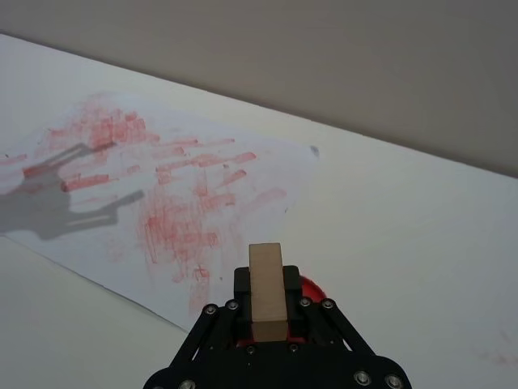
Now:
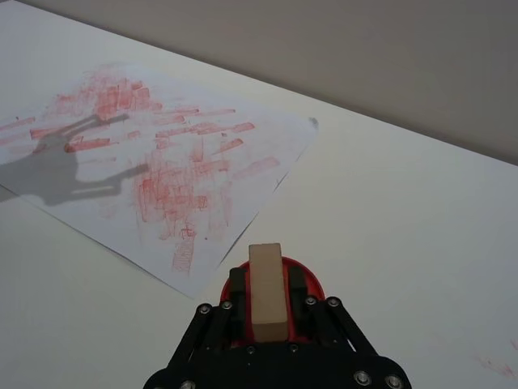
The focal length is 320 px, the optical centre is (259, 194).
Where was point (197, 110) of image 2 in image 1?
[195, 141]
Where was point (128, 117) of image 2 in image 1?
[125, 150]
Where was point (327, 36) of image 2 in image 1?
[323, 65]
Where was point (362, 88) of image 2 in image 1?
[359, 114]
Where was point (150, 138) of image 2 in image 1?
[151, 173]
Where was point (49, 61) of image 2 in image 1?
[36, 93]
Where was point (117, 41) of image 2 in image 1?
[106, 70]
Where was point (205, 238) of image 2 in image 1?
[220, 278]
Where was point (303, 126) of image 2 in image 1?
[305, 154]
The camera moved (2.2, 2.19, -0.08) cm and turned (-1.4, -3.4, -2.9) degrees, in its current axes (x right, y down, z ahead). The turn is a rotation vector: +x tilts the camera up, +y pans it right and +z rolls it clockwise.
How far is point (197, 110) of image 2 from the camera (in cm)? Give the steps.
In image 1: (195, 141)
Lens distortion: small
Corrected for the turn = (195, 141) rotated by (1.4, 3.4, 2.9) degrees = (217, 131)
Shift in y = 131 - 110 = 21 px
Pixels from centre = 131 - 194 = -63 px
Depth = (focal length · move down - pixels from centre · move ahead) / shift = (320 · 2.19 - (-63) · (-0.08)) / 21 = (700.8 - 5.04) / 21 = 695.76 / 21 = 33.1 cm
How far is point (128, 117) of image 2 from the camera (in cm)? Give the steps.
In image 1: (125, 150)
Lens distortion: small
Corrected for the turn = (125, 150) rotated by (1.4, 3.4, 2.9) degrees = (149, 137)
Shift in x = 149 - 128 = 21 px
Pixels from centre = 149 - 259 = -110 px
Depth = (focal length · move right - pixels from centre · move ahead) / shift = (320 · 2.2 - (-110) · (-0.08)) / 21 = (704 - 8.8) / 21 = 695.2 / 21 = 33.1 cm
